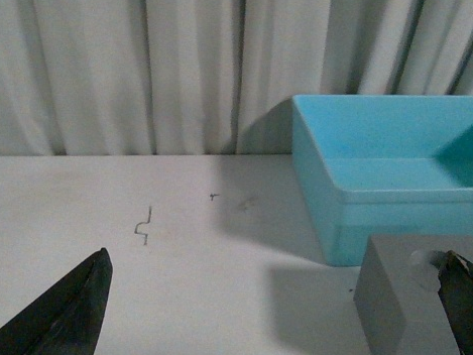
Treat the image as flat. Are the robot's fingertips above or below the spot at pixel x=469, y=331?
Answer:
Above.
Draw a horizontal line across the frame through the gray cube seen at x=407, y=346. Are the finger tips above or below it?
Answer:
Above.
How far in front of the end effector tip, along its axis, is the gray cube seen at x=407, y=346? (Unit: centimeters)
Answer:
10.3 cm.
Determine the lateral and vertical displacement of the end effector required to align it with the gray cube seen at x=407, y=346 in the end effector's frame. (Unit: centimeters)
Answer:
Right 11.6 cm and down 17.8 cm.
